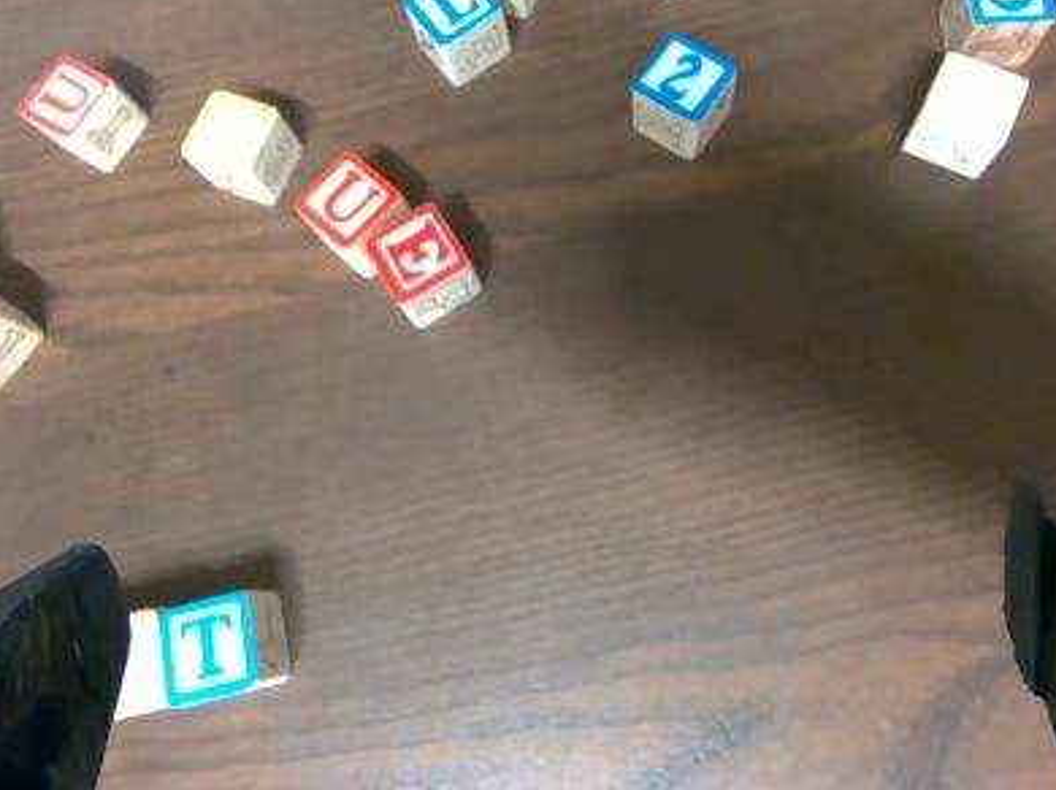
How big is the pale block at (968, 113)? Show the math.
Real size ≈ 3.9 cm
Endpoints: (943, 165), (992, 66)
Size in pixels = √((992 - 943)² + (165 - 66)²) = 110 px
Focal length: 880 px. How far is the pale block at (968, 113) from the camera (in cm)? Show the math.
Depth = focal length × real size / size in pixels = 880 × 3.9 / 110 = 31.2 cm
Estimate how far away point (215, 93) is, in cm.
34.6
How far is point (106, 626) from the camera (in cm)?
9.0
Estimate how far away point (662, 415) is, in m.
0.321
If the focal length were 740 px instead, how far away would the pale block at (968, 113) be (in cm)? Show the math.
Depth = focal length × real size / size in pixels = 740 × 3.9 / 110 = 26.2 cm
